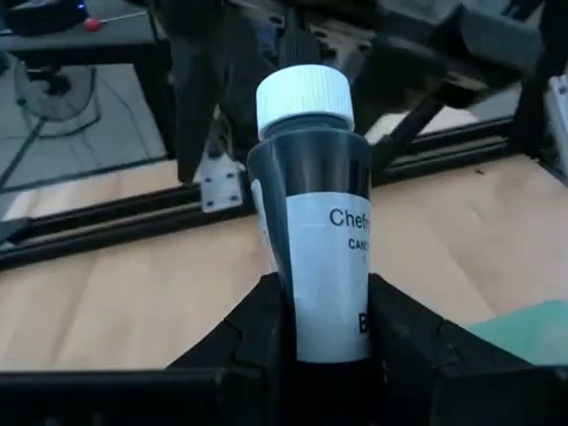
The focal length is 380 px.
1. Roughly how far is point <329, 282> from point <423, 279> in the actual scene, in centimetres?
33.4 cm
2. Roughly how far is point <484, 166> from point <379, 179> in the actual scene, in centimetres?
14.7 cm
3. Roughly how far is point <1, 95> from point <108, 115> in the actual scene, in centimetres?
152.6 cm
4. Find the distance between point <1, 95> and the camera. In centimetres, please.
355.0 cm
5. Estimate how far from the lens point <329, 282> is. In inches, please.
3.4 in
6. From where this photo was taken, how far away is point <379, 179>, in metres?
0.507 m
